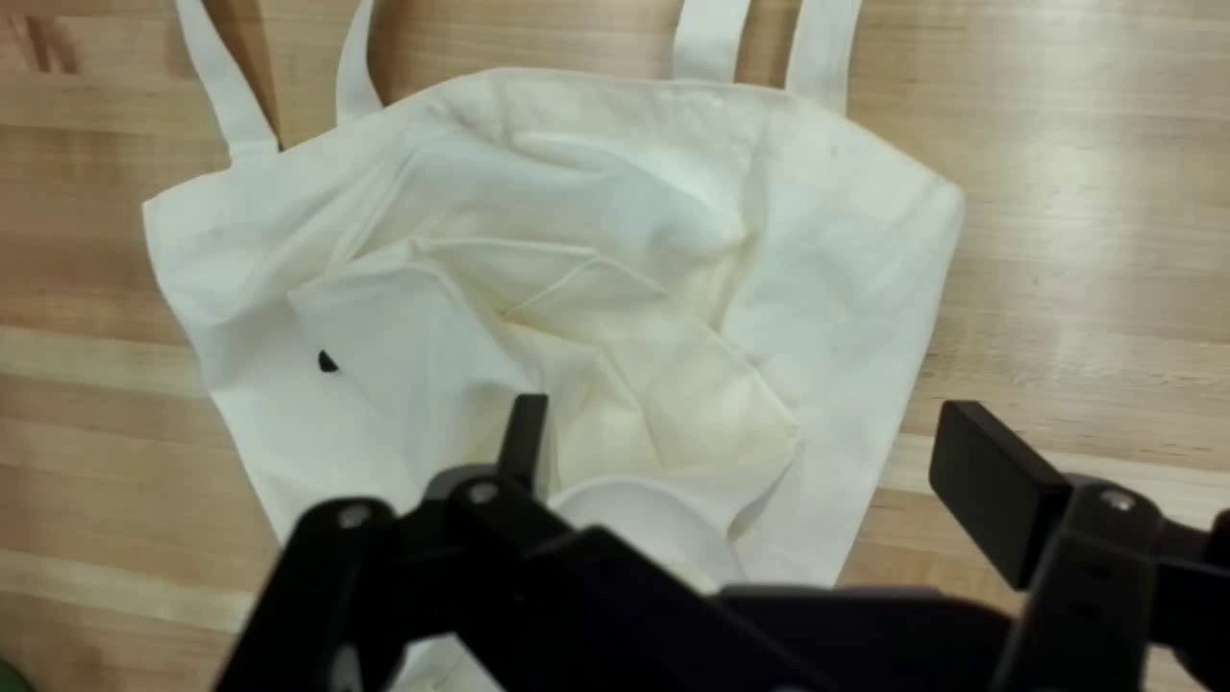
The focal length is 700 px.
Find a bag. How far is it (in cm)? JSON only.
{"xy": [651, 248], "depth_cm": 29.9}
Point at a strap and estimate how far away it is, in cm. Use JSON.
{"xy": [245, 128], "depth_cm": 33.4}
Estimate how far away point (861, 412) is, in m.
0.307
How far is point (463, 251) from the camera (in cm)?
27.3
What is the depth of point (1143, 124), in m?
0.275
